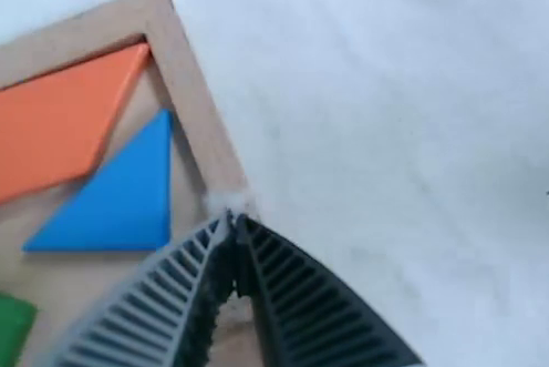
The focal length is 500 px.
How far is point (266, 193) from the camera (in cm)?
14.7
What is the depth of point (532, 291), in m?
0.149
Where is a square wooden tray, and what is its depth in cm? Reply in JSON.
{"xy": [190, 85], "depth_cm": 14.5}
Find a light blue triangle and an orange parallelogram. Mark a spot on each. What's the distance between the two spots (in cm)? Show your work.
Light blue triangle: at (124, 195), depth ~ 14.3 cm
Orange parallelogram: at (31, 134), depth ~ 14.1 cm
Gap across the image ~ 3.1 cm
Depth gap = 14.3 - 14.1 = 0.2 cm
Straight-line distance = sqrt(gap across the image**2 + depth gap**2) = sqrt(3.1**2 + 0.2**2) = 3.1 cm
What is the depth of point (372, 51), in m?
0.149
